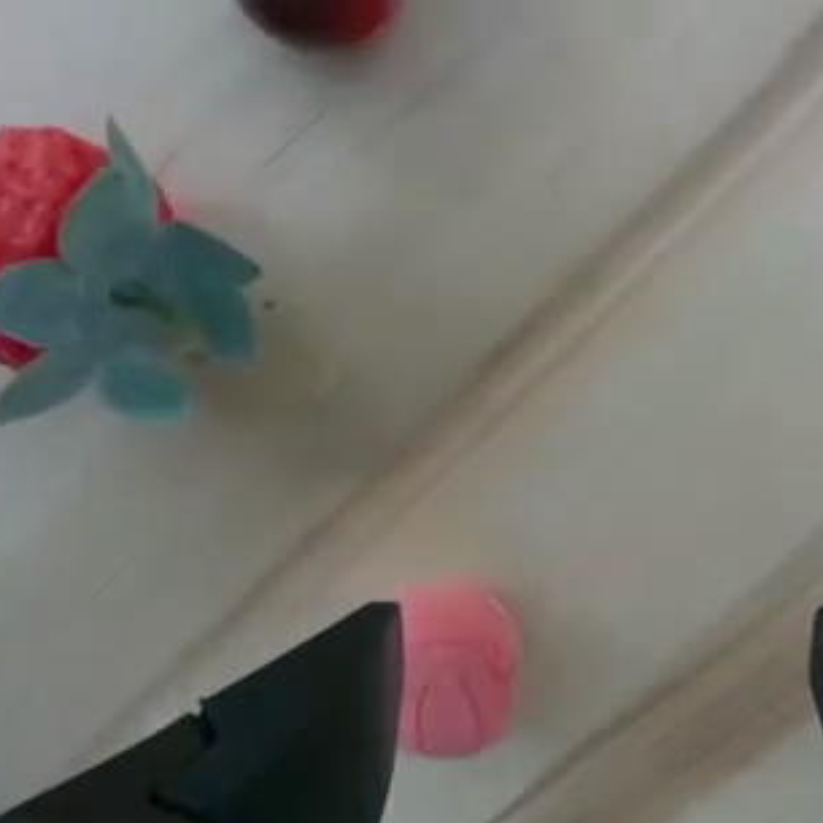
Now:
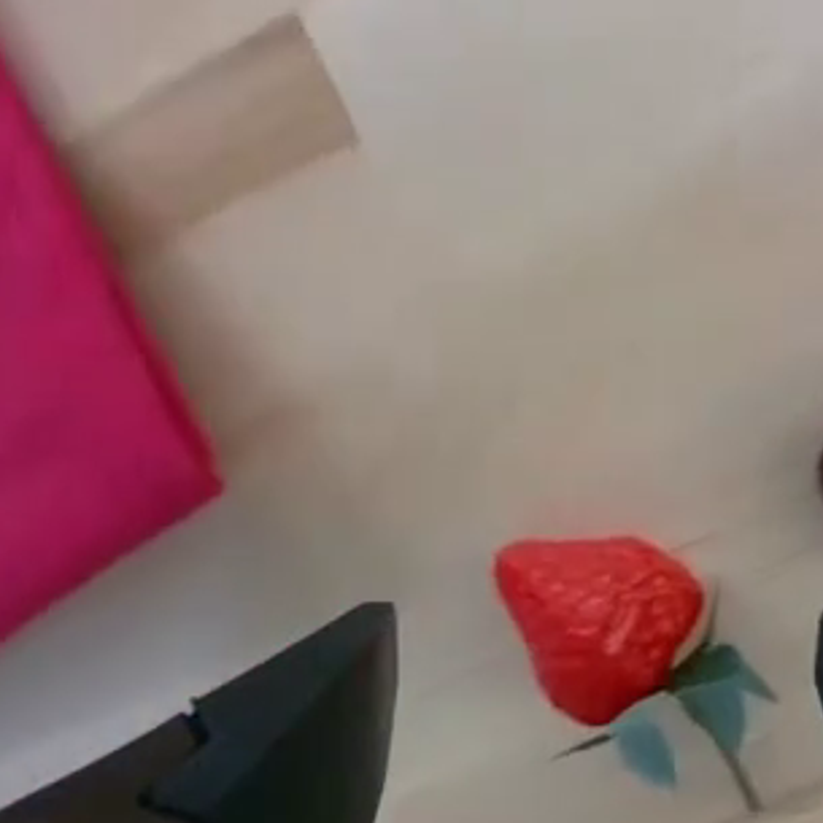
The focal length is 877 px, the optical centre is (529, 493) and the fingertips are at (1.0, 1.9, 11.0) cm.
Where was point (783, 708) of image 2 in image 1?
[292, 314]
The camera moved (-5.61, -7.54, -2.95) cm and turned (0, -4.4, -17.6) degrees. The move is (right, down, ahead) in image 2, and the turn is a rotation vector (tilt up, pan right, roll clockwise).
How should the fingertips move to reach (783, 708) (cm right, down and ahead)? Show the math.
Match in image 1: (292, 314)
Lens distortion: small
With the camera's turn undone = (292, 314) rotated by (0, 4.4, 17.6) degrees = (426, 264)
Parallax in y = 264 − 708 = -444 px
Pixels from centre = 264 − 493 = -229 px
Depth = (focal length × move down − pixels from centre × move ahead) ÷ parallax = (877 × (-7.54) − (-229) × (-2.95)) ÷ (-444) = (-6612.58 − 675.55) ÷ (-444) = -7288.13 ÷ (-444) = 16.4 cm
Right of the camera = (x − centre x) × depth ÷ focal length = (783 − 529) × 16.4 ÷ 877 = 4.7 cm
Down from the camera = (y − centre y) × depth ÷ focal length = (708 − 493) × 16.4 ÷ 877 = 4.0 cm
Offset = (right, down, depth) − fingertips = (4.7, 4.0, 16.4) − (1.0, 1.9, 11.0) = (3.7, 2.1, 5.4) cm
Between the fingers? no
